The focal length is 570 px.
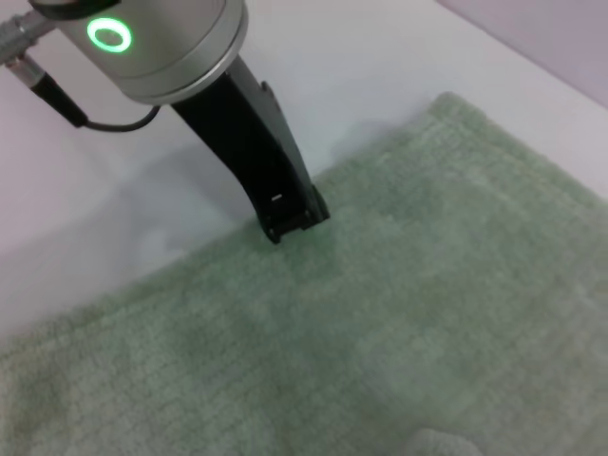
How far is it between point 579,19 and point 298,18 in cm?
22.0

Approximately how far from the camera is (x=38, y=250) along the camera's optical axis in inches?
12.72

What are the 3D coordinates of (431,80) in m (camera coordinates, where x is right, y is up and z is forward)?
(0.096, 0.118, 0.456)

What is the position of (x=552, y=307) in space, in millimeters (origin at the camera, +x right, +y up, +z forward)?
(139, -45, 334)

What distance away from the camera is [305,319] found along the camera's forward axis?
1.026 ft

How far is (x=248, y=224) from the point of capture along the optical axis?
1.136 feet

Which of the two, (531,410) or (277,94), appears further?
(277,94)

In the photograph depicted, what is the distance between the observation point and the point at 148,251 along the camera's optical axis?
0.330 m

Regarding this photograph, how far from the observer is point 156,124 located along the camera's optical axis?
39.2cm

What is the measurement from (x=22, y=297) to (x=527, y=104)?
1.232 ft

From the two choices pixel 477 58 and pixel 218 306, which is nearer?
pixel 218 306

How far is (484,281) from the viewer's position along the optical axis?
34.0cm

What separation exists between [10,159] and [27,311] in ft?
0.374

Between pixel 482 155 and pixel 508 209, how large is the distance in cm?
4.8

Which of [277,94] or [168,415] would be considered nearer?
[168,415]

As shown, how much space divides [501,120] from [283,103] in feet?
0.537

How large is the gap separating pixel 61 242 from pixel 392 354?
195 millimetres

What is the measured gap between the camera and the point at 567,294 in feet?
1.116

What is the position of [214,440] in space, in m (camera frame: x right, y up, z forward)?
(-0.045, -0.098, 0.270)

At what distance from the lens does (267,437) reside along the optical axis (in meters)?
0.273

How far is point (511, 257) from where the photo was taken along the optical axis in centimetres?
35.3
